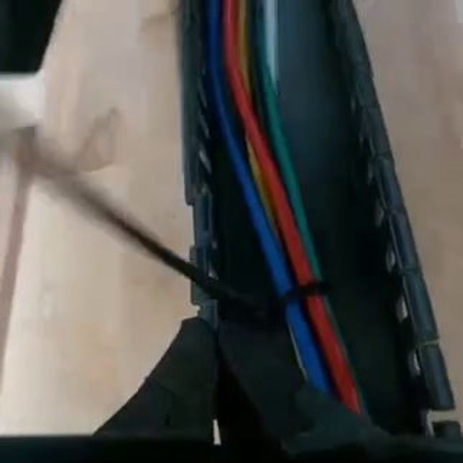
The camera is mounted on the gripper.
move needed by the fingertips to reach the black slotted channel located at <381, 216>, gripper frame
[m]
Answer:
right: 0.049 meters, then up: 0.022 meters, then forward: 0.035 meters
In the tool frame, what's the up-or-down component of the offset to the thin dark ziptie located at <289, 294> from the tool axis? [m]
Answer:
up: 0.004 meters
Camera view: the thin dark ziptie located at <289, 294> left or right of the gripper?
Answer:
right
